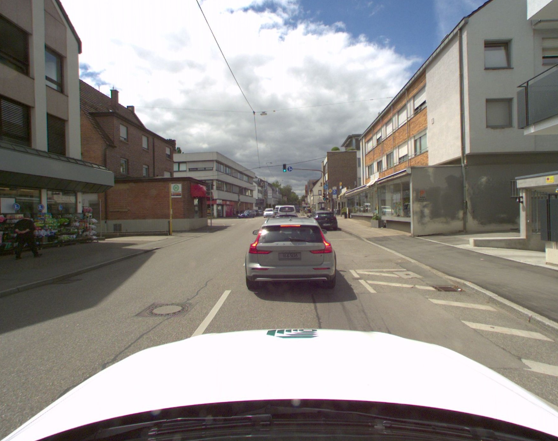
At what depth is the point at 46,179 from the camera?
1264cm

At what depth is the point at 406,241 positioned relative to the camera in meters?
13.6

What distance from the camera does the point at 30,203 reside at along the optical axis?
13.7 m

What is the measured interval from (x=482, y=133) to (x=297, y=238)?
12.2 m

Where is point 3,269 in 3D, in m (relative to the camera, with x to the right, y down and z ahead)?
(-7.97, 1.38, 9.26)

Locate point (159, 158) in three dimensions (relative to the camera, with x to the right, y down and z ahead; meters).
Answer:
(-13.27, -6.85, 34.63)

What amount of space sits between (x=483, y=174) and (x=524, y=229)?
454 centimetres

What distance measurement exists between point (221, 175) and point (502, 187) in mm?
50762

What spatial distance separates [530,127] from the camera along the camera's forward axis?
786 cm

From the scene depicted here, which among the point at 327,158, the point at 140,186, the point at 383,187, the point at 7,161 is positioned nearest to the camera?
the point at 7,161

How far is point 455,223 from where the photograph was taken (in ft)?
48.8

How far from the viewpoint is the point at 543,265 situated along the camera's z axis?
7372mm

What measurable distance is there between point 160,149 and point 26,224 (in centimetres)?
2591

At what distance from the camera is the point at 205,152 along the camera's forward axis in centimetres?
5793

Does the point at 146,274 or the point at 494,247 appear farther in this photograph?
the point at 494,247

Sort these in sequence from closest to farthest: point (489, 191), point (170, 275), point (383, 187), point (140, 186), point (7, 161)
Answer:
1. point (170, 275)
2. point (7, 161)
3. point (489, 191)
4. point (383, 187)
5. point (140, 186)

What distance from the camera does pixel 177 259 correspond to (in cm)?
1104

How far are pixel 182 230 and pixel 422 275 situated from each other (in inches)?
806

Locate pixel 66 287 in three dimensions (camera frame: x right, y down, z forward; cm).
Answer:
(-493, 154, 740)

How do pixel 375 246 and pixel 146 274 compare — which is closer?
pixel 146 274

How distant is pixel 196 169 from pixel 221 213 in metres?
10.0

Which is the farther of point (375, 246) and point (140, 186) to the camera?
point (140, 186)

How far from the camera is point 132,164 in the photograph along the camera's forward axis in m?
29.0
